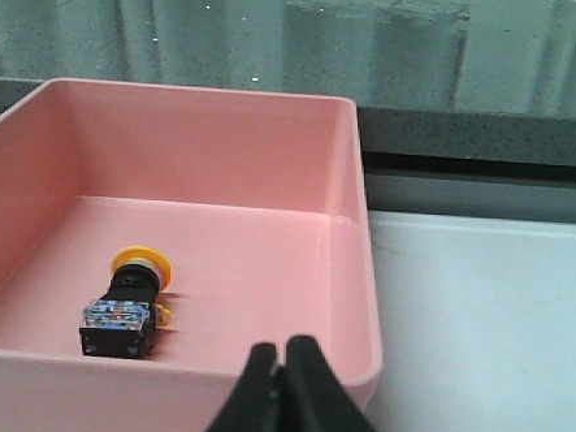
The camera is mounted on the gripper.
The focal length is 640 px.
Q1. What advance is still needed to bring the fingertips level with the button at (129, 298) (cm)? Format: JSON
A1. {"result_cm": 23.6}

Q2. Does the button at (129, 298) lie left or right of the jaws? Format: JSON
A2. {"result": "left"}

